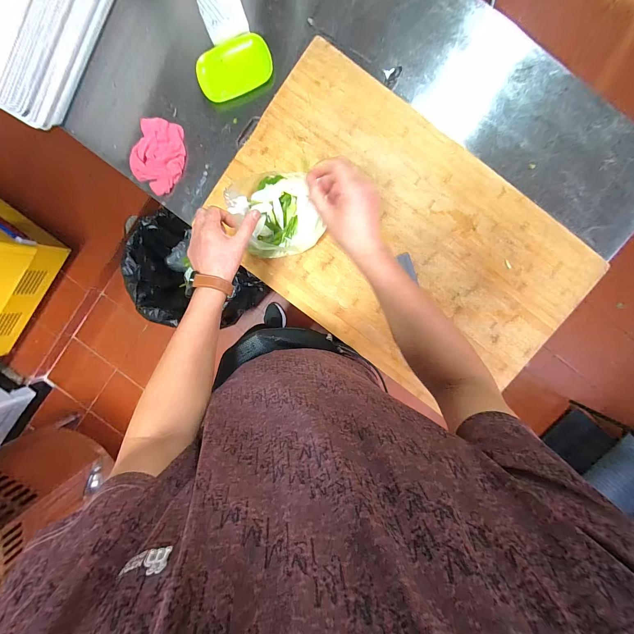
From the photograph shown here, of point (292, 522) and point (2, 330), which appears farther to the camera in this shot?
point (2, 330)

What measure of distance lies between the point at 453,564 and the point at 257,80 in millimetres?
883

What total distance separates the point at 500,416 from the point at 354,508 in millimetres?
204

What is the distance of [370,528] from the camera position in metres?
0.20

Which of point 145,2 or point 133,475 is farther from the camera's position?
point 145,2

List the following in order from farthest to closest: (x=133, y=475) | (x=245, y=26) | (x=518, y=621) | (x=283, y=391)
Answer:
(x=245, y=26) > (x=283, y=391) > (x=133, y=475) > (x=518, y=621)

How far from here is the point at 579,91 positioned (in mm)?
656

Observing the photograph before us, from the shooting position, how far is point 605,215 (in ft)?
2.20

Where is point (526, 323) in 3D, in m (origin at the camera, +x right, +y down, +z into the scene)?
(0.500, 0.015, 0.686)

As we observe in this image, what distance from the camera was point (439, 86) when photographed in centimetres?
66.7

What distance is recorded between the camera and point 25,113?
61.5 centimetres

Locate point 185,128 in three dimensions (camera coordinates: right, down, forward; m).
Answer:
(-0.318, -0.455, 0.695)

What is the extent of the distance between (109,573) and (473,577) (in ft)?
0.82

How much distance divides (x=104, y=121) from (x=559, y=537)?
3.648ft

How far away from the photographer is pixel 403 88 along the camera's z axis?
0.68m

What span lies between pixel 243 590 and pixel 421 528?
0.13 m

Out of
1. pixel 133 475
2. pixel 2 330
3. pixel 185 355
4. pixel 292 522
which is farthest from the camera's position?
pixel 2 330

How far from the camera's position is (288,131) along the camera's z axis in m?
0.67

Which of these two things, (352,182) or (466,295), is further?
(466,295)

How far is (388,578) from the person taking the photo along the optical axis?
18.1 cm

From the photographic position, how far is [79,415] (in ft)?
5.10

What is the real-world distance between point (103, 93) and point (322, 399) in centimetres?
92.9

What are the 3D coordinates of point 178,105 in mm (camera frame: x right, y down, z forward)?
(-335, -511, 693)
